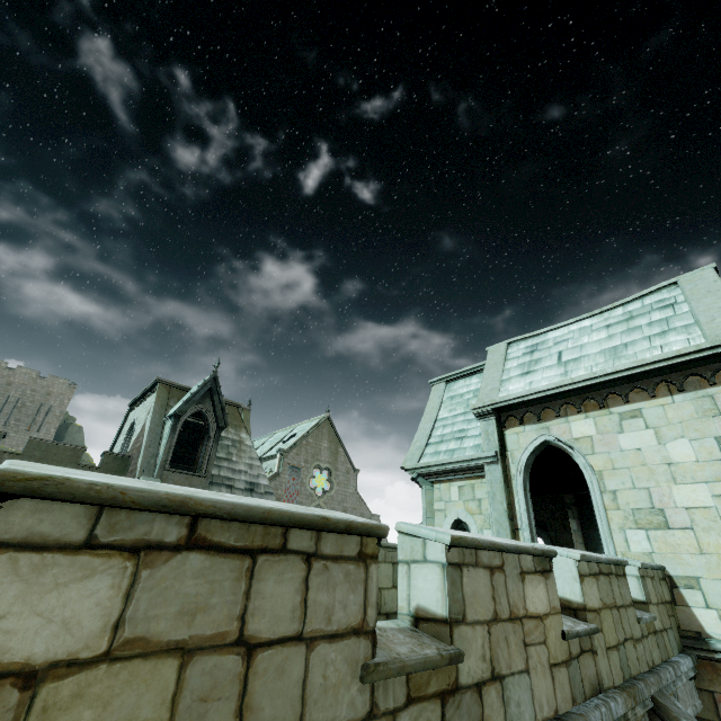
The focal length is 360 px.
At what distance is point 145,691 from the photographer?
4.94 feet

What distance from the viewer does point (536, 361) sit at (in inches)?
460

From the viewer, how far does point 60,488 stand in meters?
1.49

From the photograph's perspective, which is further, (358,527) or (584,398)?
(584,398)

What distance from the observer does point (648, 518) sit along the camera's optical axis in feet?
27.0

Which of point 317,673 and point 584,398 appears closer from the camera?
point 317,673

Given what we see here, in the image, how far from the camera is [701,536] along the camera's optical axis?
752 cm

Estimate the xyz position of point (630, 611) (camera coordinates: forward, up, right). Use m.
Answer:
(5.61, -3.90, 4.20)

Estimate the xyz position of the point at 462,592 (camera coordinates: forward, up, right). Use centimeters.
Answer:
(307, -197, 87)

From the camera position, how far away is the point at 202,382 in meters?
20.8

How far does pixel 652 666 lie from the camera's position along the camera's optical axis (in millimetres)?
5562

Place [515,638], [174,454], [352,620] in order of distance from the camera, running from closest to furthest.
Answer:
1. [352,620]
2. [515,638]
3. [174,454]

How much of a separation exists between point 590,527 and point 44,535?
1777 centimetres

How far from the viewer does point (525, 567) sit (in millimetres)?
3879

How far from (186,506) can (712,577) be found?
10.2m

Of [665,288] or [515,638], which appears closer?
[515,638]

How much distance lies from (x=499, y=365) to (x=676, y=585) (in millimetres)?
7064

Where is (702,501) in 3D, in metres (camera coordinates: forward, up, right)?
(7.70, -3.02, 7.30)

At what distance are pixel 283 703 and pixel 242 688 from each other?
265 millimetres

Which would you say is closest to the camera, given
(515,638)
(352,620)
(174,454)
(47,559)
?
(47,559)

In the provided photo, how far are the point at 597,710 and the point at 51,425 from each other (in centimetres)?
5901

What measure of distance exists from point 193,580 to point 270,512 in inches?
19.0

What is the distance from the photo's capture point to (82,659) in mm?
1409
